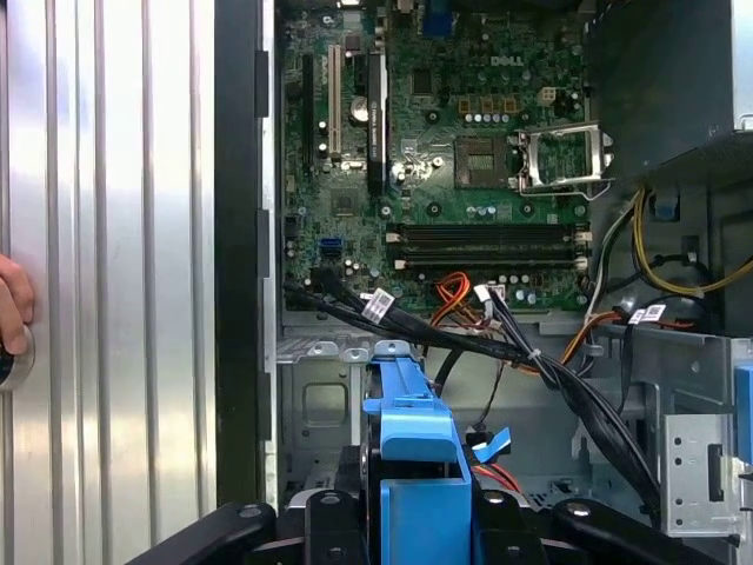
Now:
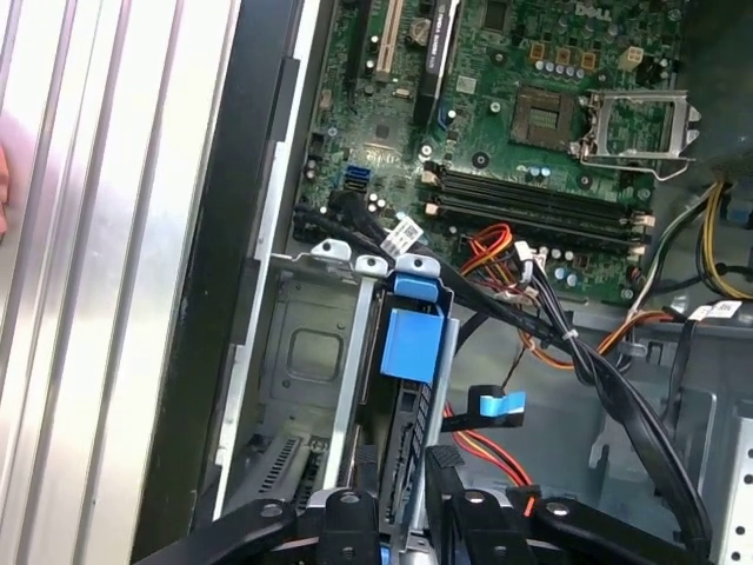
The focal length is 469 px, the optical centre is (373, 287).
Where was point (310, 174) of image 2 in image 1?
[290, 253]
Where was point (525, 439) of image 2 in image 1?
[519, 439]
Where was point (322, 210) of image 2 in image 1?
[307, 282]
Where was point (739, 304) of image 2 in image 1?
[663, 306]
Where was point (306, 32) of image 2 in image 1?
[268, 186]
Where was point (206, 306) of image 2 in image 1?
[235, 418]
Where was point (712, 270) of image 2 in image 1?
[646, 268]
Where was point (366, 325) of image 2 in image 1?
[361, 398]
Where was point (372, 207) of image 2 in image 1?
[349, 271]
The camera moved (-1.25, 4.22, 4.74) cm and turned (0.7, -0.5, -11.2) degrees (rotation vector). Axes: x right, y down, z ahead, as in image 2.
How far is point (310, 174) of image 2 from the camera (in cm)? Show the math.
Same point in image 1: (290, 253)
Lens distortion: small
With the camera's turn undone = (290, 253) rotated by (-0.7, 0.5, 11.2) degrees = (302, 244)
Shift in y = 244 - 174 = 70 px
Pixels from centre = 244 - 287 = -43 px
Depth = (focal length * move down - pixels from centre * move ahead) / shift = (469 * 4.22 - (-43) * 4.74) / 70 = (1979.18 - (-203.82)) / 70 = 2183 / 70 = 31.2 cm
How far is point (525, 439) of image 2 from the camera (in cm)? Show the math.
Same point in image 1: (519, 439)
Lens distortion: small
With the camera's turn undone = (519, 439) rotated by (-0.7, 0.5, 11.2) degrees = (491, 472)
Shift in x = 491 - 525 = -34 px
Pixels from centre = 491 - 373 = 118 px
Depth = (focal length * move right - pixels from centre * move ahead) / shift = (469 * (-1.25) - 118 * 4.74) / (-34) = (-586.25 - 559.32) / (-34) = -1145.57 / (-34) = 33.7 cm
